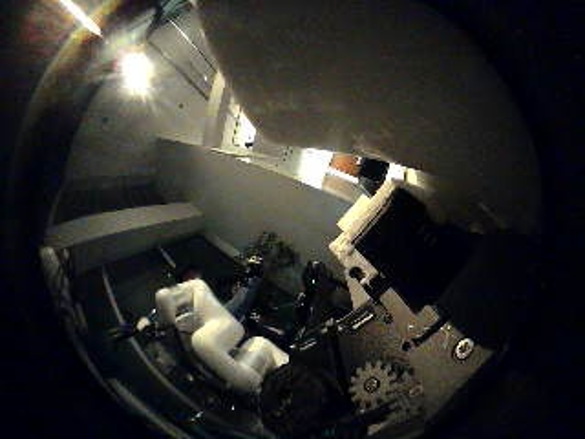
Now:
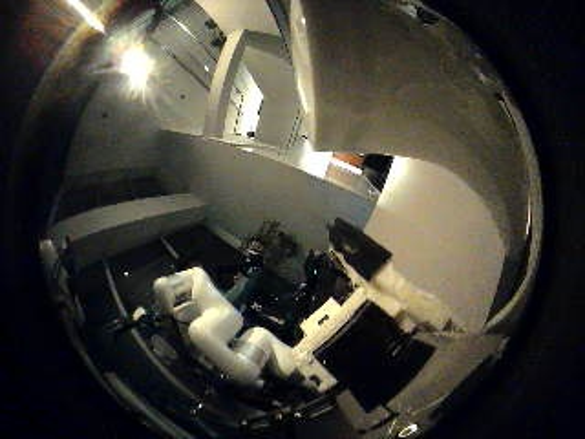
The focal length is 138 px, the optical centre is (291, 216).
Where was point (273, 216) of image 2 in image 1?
[271, 227]
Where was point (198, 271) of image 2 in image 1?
[198, 282]
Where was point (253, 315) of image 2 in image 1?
[253, 326]
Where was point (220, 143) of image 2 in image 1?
[218, 153]
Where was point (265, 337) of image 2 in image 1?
[266, 346]
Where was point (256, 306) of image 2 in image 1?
[256, 316]
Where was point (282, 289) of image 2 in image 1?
[281, 300]
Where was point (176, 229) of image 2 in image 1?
[174, 238]
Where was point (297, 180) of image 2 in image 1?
[294, 190]
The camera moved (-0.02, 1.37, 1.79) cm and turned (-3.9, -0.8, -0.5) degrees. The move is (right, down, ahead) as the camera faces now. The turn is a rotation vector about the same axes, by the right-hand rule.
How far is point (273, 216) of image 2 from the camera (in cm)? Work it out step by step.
Same point in image 1: (271, 227)
Lens distortion: small
With the camera's turn undone = (271, 227) rotated by (3.9, 0.8, 0.5) degrees = (273, 217)
Disparity in y = 217 - 216 = 1 px, too small to triangulate
Depth by eye ≈ 228.5 cm
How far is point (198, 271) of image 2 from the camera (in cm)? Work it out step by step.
Same point in image 1: (198, 282)
Lens distortion: too large to triangulate
Depth by eye ≈ 36.8 cm
